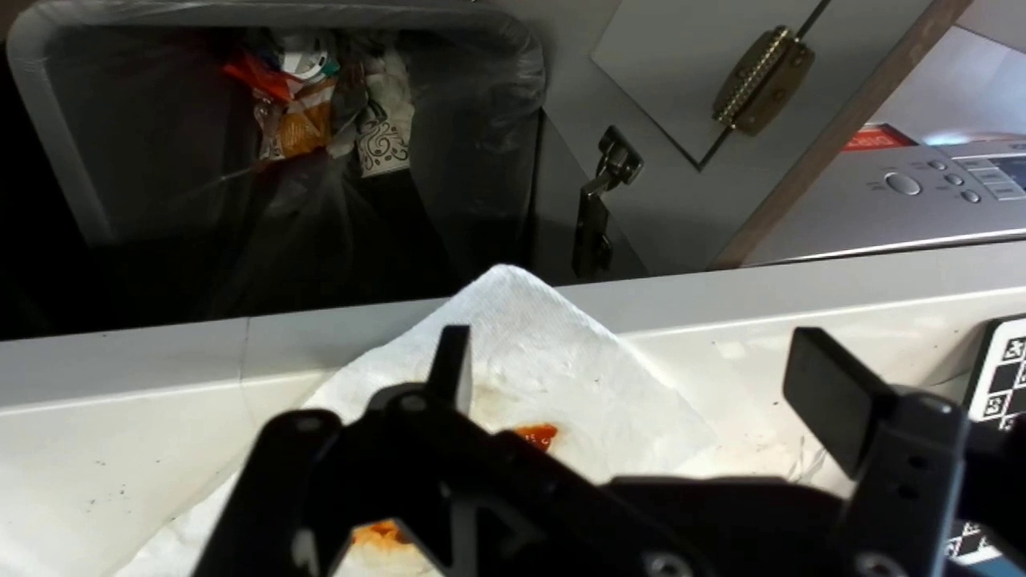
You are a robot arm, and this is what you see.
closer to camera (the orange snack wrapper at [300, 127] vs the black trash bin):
black trash bin
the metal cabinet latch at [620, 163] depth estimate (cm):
41
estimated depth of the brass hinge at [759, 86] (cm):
31
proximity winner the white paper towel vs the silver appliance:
white paper towel
